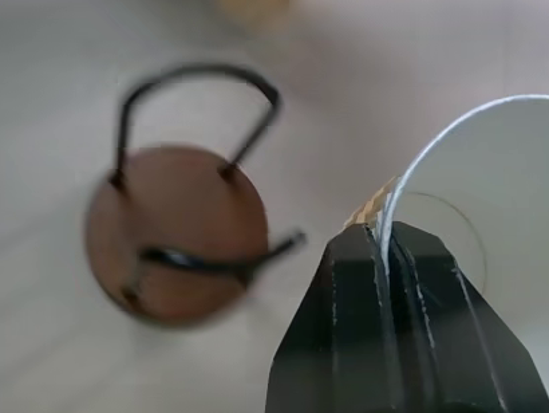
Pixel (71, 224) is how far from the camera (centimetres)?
~30.4 cm
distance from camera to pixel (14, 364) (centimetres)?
~28.1 cm
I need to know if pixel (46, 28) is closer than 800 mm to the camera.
yes
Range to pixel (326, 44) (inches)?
~15.4 in
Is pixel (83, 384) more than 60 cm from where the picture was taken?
no
